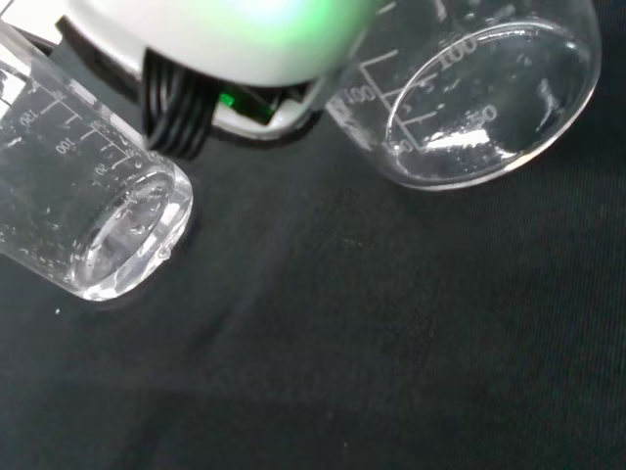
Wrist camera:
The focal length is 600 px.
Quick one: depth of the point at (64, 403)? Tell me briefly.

The point at (64, 403) sits 207 mm from the camera.

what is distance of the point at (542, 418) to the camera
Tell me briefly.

The camera depth at the point at (542, 418) is 108 mm.

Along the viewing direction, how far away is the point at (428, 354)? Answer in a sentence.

In camera coordinates, the point at (428, 354) has a depth of 129 mm.

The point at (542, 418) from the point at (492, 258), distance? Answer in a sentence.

Measured point to point, the point at (542, 418) and the point at (492, 258) are 38 mm apart.

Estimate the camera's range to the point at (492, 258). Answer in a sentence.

The camera sees the point at (492, 258) at a depth of 134 mm.

